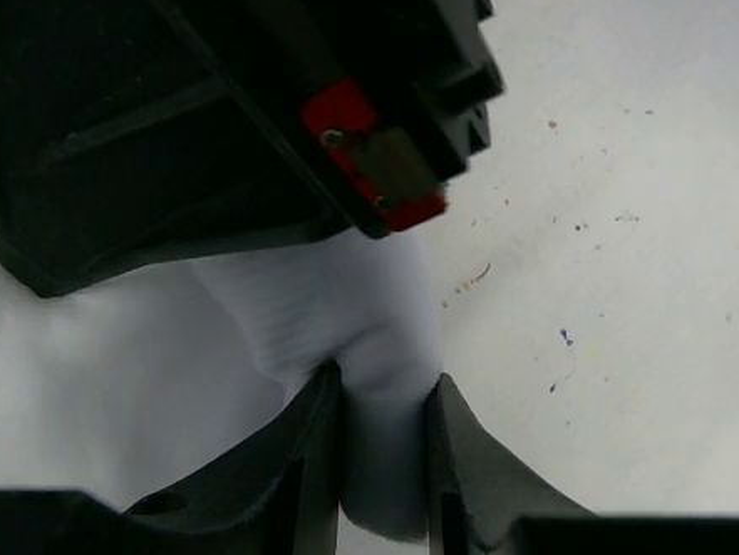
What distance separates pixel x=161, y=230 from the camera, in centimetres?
10.4 cm
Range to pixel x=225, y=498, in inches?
3.0 in
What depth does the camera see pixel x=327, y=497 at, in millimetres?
120 mm
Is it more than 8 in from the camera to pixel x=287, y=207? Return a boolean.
false
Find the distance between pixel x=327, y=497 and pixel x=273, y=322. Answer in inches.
1.5 in
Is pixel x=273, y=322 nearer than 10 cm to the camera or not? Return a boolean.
false
